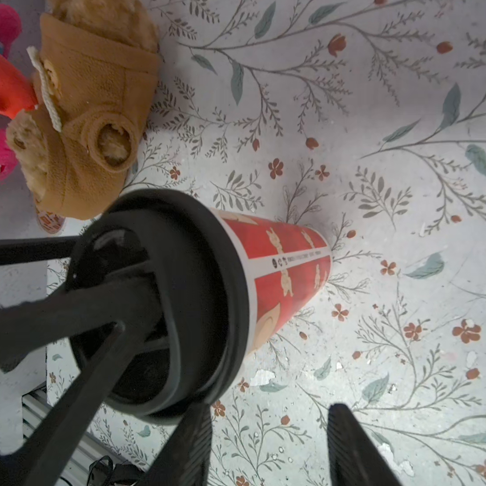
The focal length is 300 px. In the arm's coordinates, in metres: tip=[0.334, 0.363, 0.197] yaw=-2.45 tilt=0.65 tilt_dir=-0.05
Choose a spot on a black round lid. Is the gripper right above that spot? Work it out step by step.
Black round lid: pixel (201, 278)
Where the gripper would land: (374, 310)
Gap right in the picture: about -0.028 m
Gap up in the picture: about 0.041 m
Picture right, in the arm's axes = (cos(yaw), sin(yaw)) = (cos(-2.45), sin(-2.45)) = (-0.770, -0.638)
Picture up, in the arm's axes = (-sin(yaw), cos(yaw)) = (0.638, -0.770)
Move = gap right * picture right + gap up * picture up = -0.028 * (-0.770, -0.638) + 0.041 * (0.638, -0.770) = (0.048, -0.014) m
Target = tip + move = (0.334, 0.363) + (0.048, -0.014) = (0.382, 0.349) m
Length of the move = sqrt(0.048^2 + (-0.014)^2) = 0.050 m
Lined up (within 0.02 m)? 0.050 >= 0.02, so no
